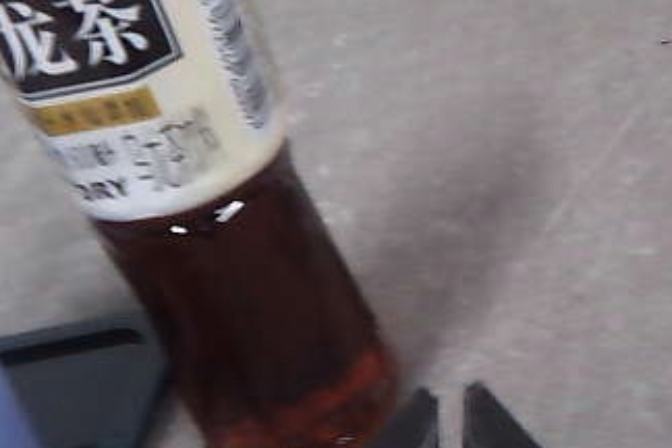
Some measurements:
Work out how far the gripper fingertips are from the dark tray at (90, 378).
24.8 centimetres.
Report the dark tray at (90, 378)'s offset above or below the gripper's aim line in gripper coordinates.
10.9 centimetres down.
